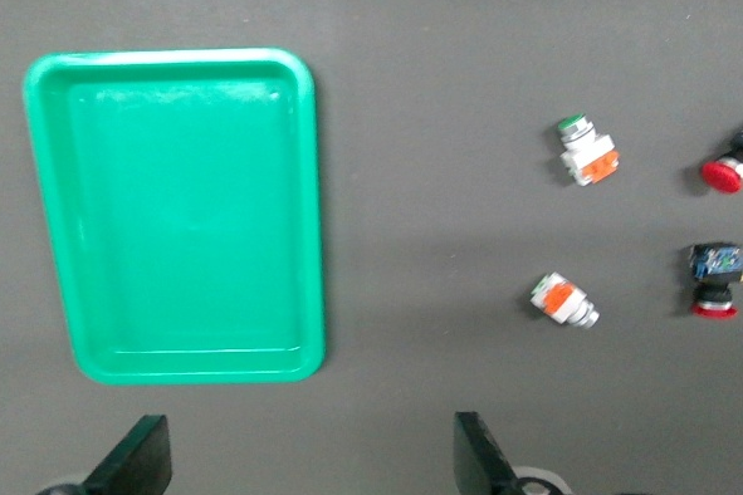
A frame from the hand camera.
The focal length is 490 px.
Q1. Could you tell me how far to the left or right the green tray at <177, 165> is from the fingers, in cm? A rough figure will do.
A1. Left: 16 centimeters

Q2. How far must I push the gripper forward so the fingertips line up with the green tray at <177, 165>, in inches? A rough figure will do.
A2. Approx. 13 inches

